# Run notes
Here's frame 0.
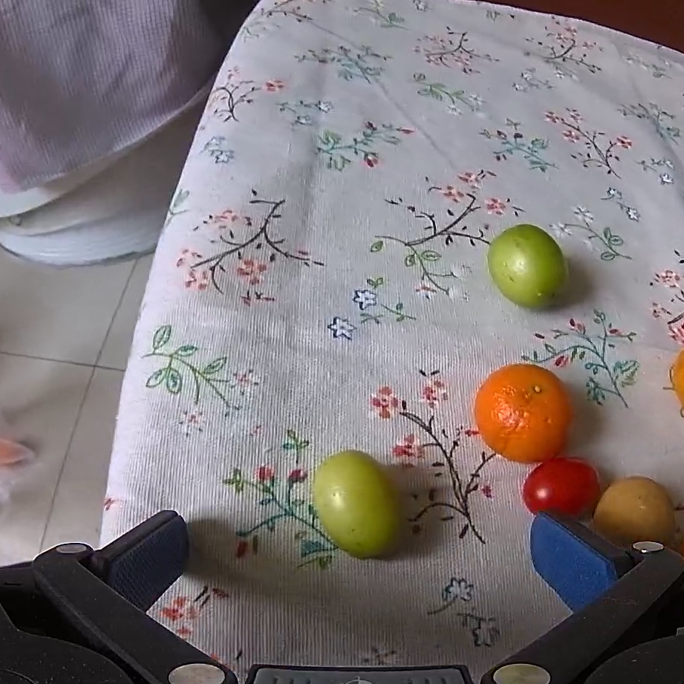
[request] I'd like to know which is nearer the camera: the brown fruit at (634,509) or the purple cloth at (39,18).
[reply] The brown fruit, it seems.
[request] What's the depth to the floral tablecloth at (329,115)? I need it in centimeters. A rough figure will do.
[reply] Approximately 26 centimetres.
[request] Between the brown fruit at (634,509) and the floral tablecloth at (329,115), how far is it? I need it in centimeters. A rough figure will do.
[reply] Just about 22 centimetres.
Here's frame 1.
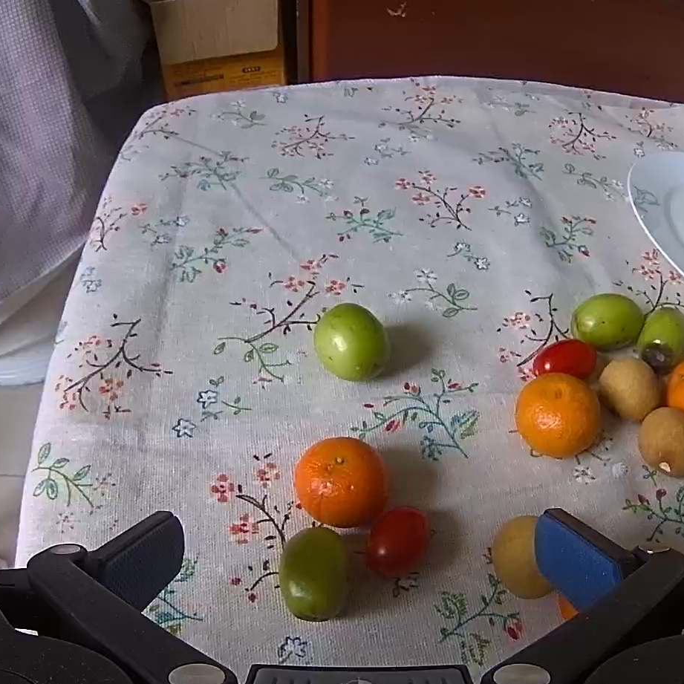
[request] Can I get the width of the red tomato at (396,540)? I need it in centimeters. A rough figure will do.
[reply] The red tomato at (396,540): about 2 centimetres.
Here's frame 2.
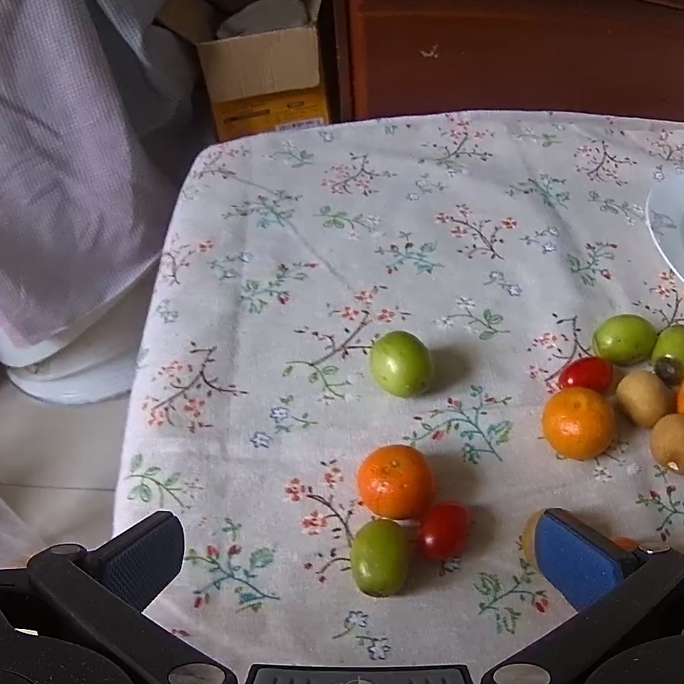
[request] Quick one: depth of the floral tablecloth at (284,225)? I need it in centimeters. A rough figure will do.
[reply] Somewhere near 36 centimetres.
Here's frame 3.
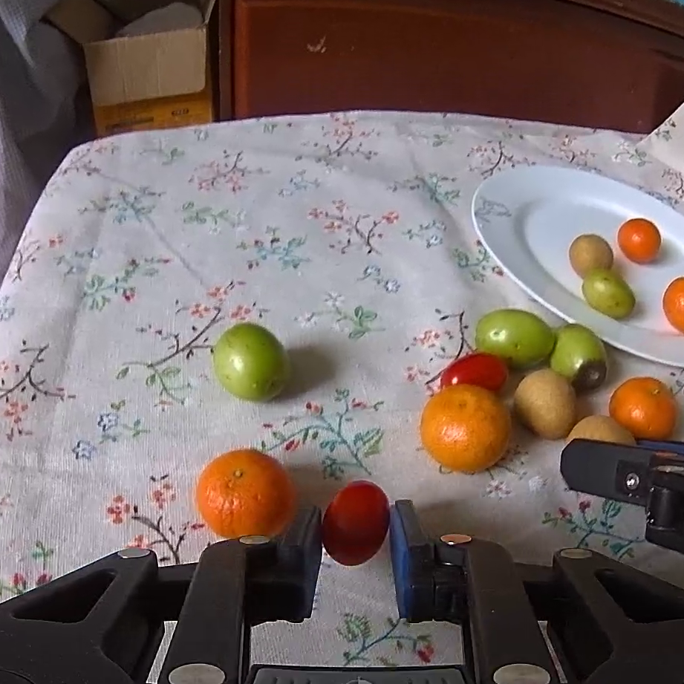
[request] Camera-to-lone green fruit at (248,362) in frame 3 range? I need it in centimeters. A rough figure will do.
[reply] Maybe 21 centimetres.
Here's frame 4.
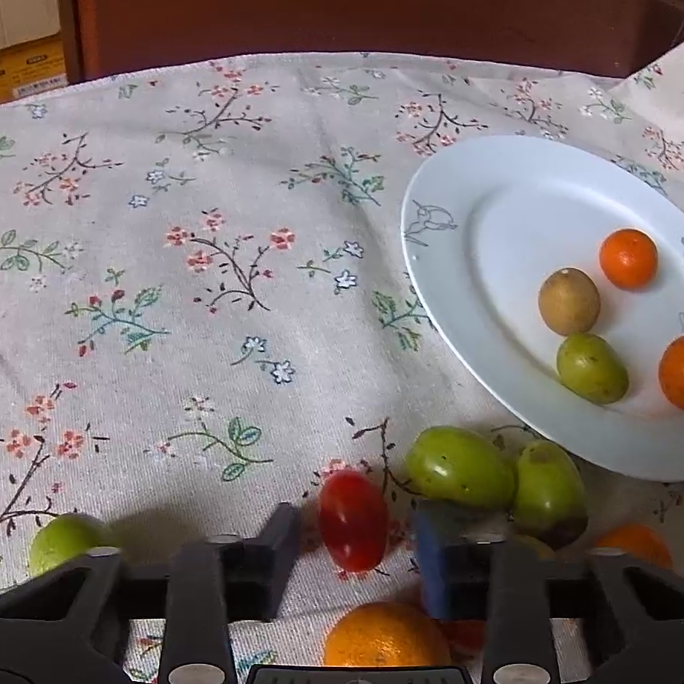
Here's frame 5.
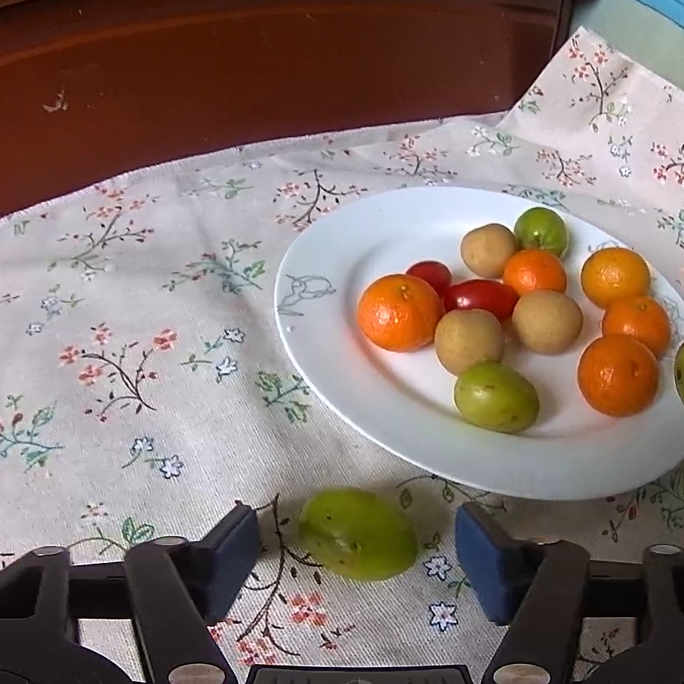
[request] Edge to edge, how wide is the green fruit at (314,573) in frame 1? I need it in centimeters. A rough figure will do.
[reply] 2 centimetres, roughly.
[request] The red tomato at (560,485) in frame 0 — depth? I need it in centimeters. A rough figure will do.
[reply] It's roughly 16 centimetres from the lens.
